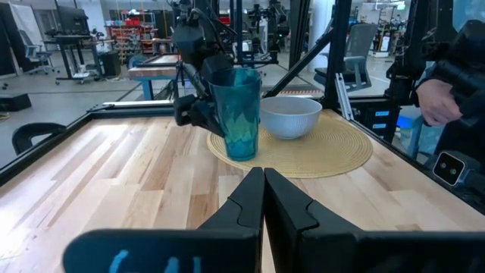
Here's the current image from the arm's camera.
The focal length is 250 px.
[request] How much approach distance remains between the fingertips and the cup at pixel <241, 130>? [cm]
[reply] Close to 31.4 centimetres.
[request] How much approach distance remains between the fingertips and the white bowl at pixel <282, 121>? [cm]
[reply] Close to 41.4 centimetres.
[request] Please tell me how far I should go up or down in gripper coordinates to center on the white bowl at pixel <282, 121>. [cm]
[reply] Shift 9.1 centimetres down.
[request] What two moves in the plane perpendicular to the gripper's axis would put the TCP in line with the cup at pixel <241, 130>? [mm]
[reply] It's 17 millimetres left and 78 millimetres down in the gripper's frame.
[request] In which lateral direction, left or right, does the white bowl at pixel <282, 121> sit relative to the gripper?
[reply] The white bowl at pixel <282, 121>? right.
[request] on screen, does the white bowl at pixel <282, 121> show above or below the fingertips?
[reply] The white bowl at pixel <282, 121> appears above the fingertips in the frame.
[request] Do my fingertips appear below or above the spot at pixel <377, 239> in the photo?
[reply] The fingertips appear above the spot at pixel <377, 239> in the photo.
